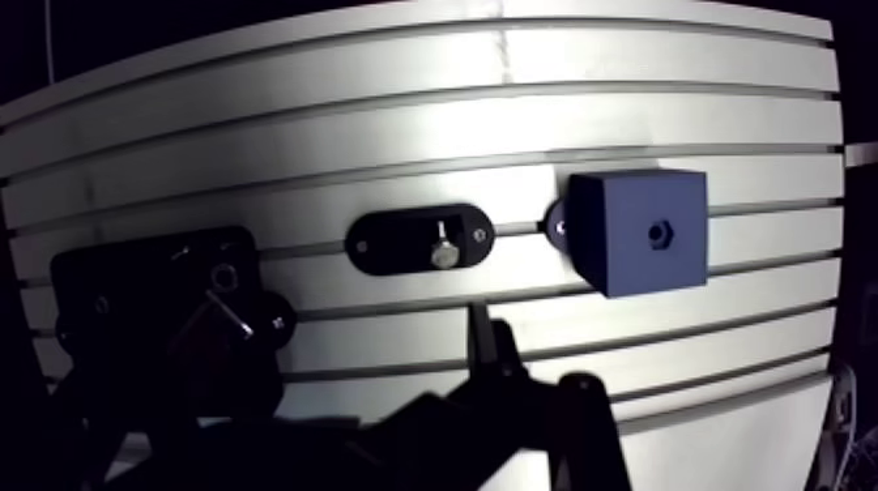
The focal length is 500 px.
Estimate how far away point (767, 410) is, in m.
0.385
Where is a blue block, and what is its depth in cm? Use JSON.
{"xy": [635, 210], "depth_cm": 28.4}
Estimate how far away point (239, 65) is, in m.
0.327
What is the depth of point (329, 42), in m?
0.331
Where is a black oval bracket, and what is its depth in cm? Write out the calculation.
Location: (382, 244)
Edge pixels: (345, 247), (494, 232)
Size in the image = sqrt((494 - 345)^2 + (247 - 232)^2) = 150 px
Real size ≈ 10.4 cm
Distance = focal length * real size / size in the image = 500 * 10.4 / 150 = 34.7 cm
